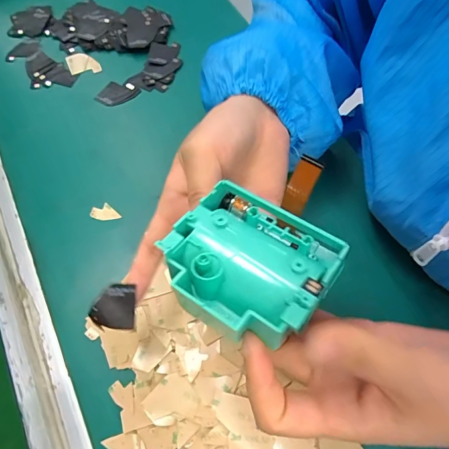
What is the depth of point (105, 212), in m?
0.324
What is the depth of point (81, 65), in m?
0.407
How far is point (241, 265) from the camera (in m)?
0.163
